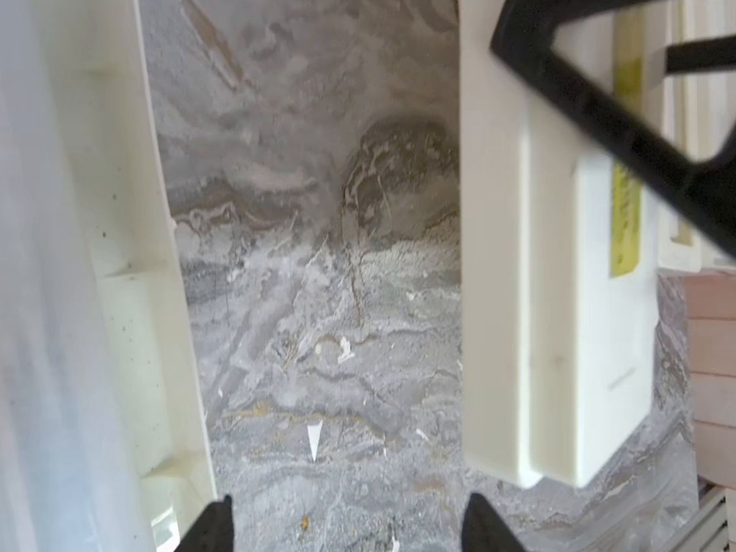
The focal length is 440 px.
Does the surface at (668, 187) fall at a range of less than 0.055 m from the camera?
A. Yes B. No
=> B. No
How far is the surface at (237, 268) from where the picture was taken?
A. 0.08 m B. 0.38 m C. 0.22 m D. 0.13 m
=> C. 0.22 m
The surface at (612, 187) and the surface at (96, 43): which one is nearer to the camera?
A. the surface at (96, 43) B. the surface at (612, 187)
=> B. the surface at (612, 187)
